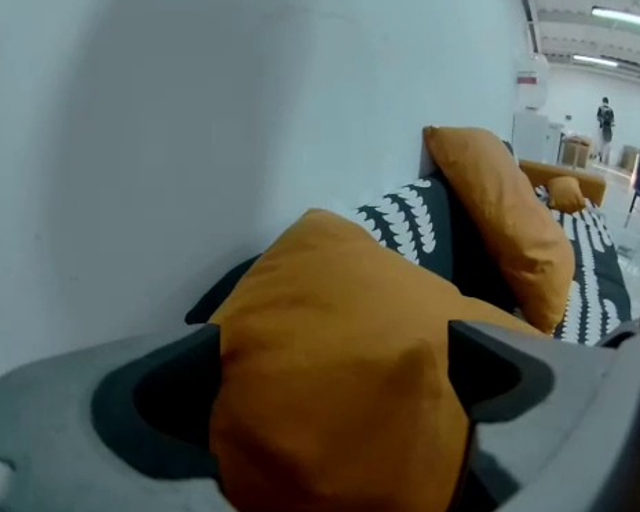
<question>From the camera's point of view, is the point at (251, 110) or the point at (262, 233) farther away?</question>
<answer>the point at (262, 233)</answer>
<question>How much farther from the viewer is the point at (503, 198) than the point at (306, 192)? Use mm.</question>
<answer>51 millimetres</answer>
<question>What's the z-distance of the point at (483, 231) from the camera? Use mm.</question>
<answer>351 millimetres</answer>
